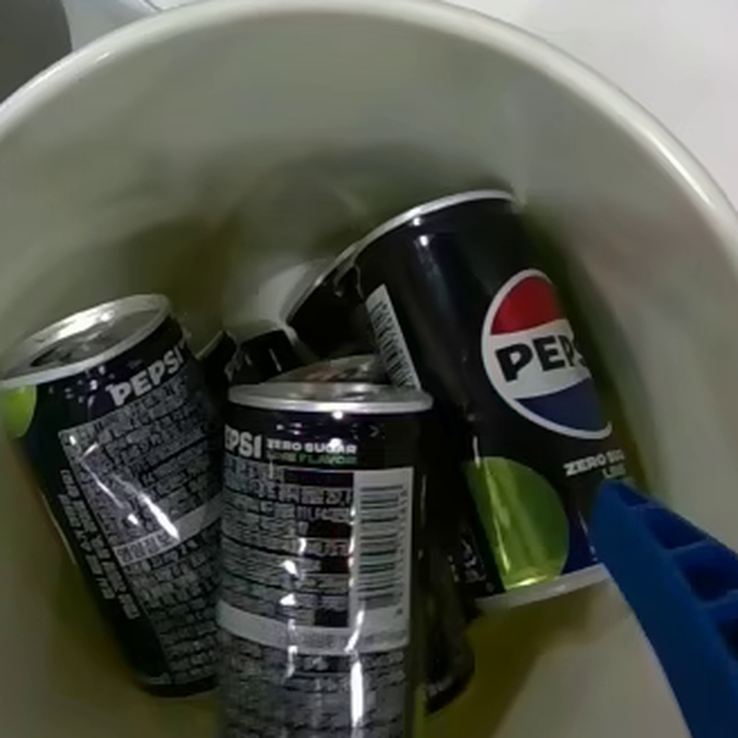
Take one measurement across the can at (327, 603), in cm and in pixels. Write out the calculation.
Actual size ~ 4.9 cm
Endpoints: (219, 598), (422, 608)
Apparent size = sqrt((422 - 219)**2 + (608 - 598)**2) = 203 px
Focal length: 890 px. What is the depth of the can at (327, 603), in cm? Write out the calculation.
Depth = focal length * actual size / apparent size = 890 * 4.9 / 203 = 21.5 cm
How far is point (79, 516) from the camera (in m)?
0.232
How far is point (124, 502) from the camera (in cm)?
23.0
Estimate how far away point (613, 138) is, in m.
0.208
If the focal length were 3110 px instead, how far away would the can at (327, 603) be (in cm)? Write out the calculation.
Depth = focal length * actual size / apparent size = 3110 * 4.9 / 203 = 75.1 cm
